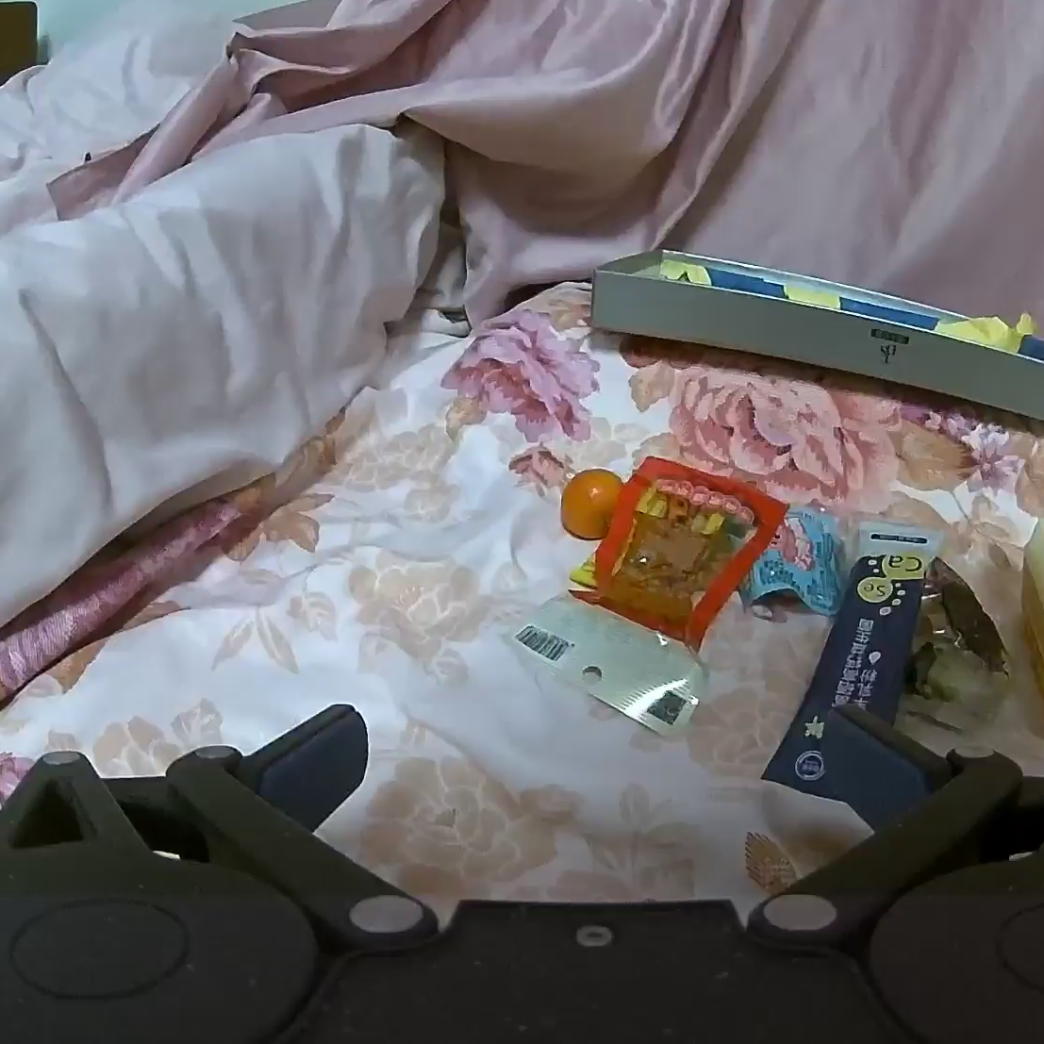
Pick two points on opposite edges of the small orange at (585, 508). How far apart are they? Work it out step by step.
True size ≈ 3.6 cm
Edges: (576, 537), (599, 469)
Apparent size = sqrt((599 - 576)^2 + (537 - 469)^2) = 72 px
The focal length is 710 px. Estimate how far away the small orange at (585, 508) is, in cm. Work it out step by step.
Depth = focal length * true size / apparent size = 710 * 3.6 / 72 = 35.5 cm
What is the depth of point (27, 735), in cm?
18.8
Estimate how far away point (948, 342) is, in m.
0.362
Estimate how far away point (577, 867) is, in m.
0.197
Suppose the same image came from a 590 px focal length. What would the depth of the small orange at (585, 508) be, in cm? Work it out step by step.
Depth = focal length * true size / apparent size = 590 * 3.6 / 72 = 29.5 cm
